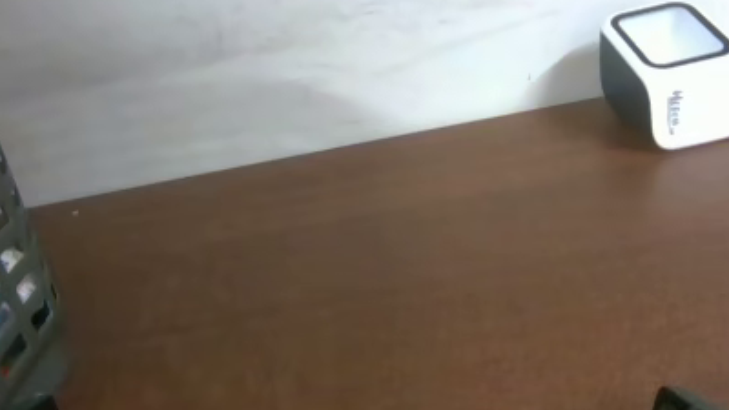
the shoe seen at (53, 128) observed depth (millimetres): Not visible.
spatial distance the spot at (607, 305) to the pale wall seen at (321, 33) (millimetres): 377
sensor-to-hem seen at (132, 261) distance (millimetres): Hem not visible.
